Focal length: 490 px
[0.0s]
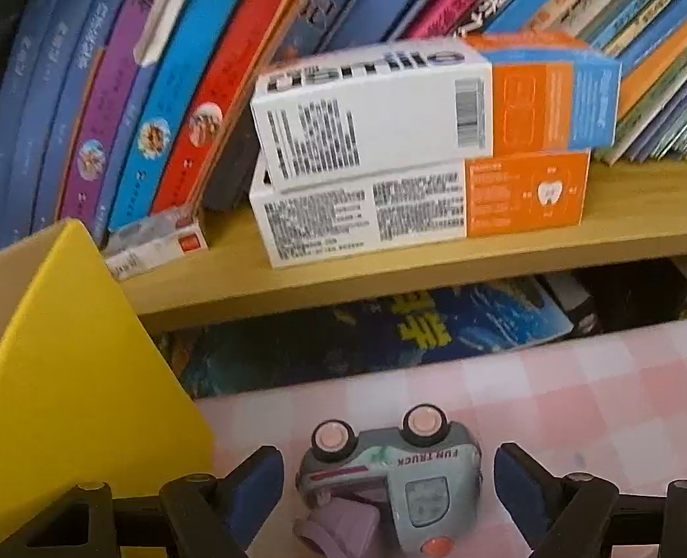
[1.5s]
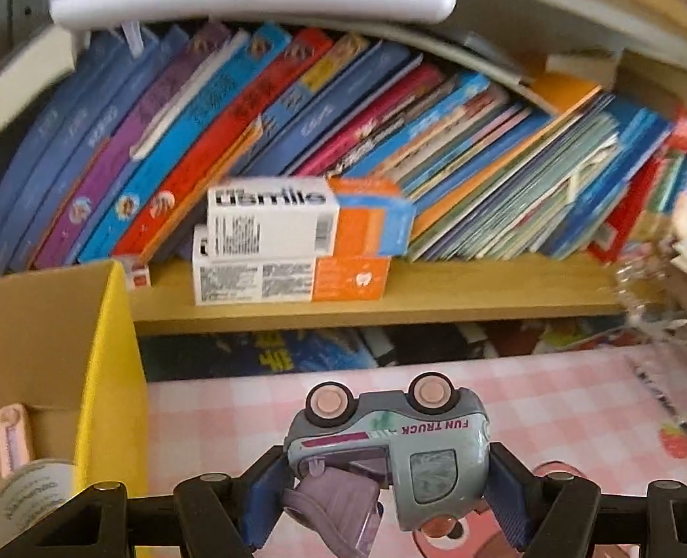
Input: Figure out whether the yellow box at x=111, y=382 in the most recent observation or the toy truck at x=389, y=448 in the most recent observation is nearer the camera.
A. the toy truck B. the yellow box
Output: A
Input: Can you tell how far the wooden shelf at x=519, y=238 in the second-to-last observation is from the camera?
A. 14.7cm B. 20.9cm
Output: B
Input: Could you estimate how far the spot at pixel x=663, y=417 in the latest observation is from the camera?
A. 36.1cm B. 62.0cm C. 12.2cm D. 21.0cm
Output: A
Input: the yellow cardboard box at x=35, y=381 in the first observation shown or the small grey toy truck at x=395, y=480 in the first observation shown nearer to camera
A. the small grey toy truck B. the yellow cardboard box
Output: B
